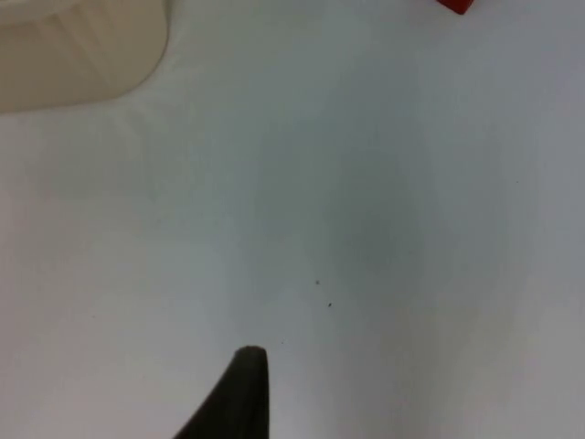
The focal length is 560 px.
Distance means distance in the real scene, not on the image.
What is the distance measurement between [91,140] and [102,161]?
0.018 m

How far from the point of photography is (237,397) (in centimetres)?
9.4

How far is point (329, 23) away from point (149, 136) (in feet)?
0.504

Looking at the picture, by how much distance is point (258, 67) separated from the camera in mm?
401

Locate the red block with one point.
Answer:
(455, 5)

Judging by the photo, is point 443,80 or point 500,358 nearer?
point 500,358

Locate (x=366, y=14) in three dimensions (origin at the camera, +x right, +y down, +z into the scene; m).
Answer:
(0.055, -0.161, 0.408)

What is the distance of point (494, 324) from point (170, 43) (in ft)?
0.969

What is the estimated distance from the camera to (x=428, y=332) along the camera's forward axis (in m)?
0.353

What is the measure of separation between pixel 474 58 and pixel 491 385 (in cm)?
22.3

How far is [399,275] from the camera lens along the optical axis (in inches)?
14.25

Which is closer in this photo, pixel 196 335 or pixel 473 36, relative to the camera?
pixel 196 335

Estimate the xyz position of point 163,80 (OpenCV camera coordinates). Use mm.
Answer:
(-92, -110, 400)

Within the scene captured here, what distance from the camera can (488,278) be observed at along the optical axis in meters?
0.360

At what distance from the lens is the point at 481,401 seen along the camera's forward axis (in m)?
0.342

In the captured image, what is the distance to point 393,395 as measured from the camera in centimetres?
34.5

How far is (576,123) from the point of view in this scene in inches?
15.10
